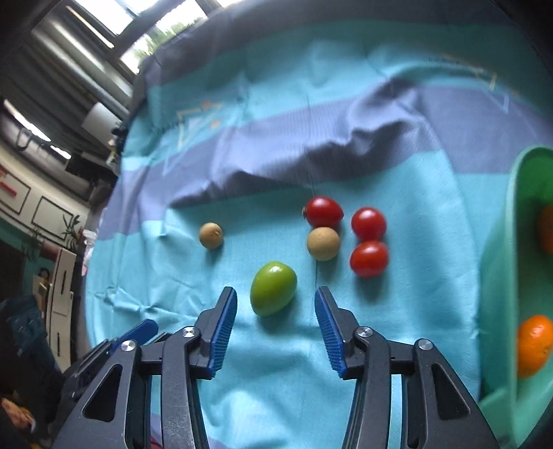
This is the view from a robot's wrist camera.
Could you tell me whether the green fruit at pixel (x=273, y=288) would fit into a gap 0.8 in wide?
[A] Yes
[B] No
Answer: [B] No
